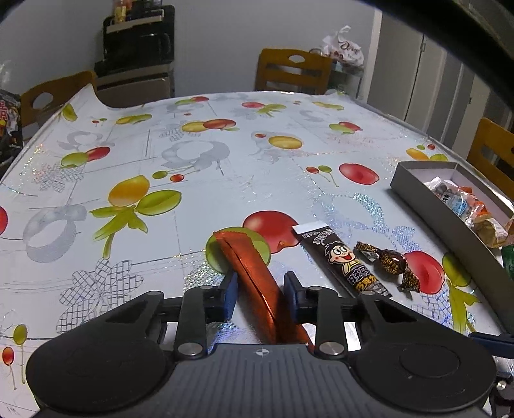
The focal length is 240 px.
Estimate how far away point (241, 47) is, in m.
1.163
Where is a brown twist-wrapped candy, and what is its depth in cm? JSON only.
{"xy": [393, 261], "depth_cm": 17.9}
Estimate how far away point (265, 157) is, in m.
0.328
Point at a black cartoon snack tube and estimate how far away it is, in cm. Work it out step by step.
Location: (331, 253)
Edges: (329, 272), (352, 251)
Size in pixels = sqrt((352 - 329)**2 + (272 - 251)**2) = 31 px
Physical size ~ 2.5 cm
Distance = focal length * physical size / size in pixels = 240 * 2.5 / 31 = 19.4 cm
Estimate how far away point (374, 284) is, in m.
0.157
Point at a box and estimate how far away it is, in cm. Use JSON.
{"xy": [447, 231], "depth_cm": 21.3}
